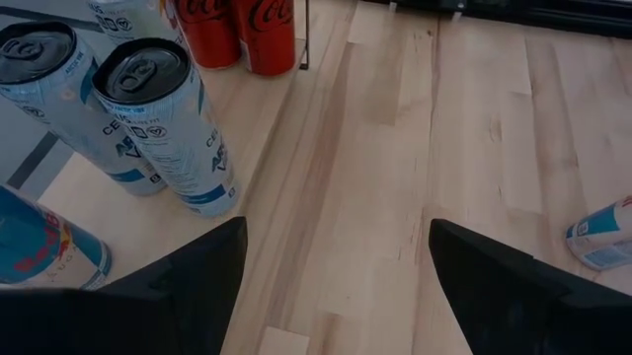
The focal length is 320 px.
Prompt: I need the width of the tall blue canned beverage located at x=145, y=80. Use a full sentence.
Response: Width-wise, the tall blue canned beverage located at x=145, y=80 comes in at 5.1 centimeters.

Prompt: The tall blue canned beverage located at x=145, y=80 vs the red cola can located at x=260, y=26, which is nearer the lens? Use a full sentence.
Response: Comparing the tall blue canned beverage located at x=145, y=80 and the red cola can located at x=260, y=26, the smaller distance from the camera belongs to the tall blue canned beverage.

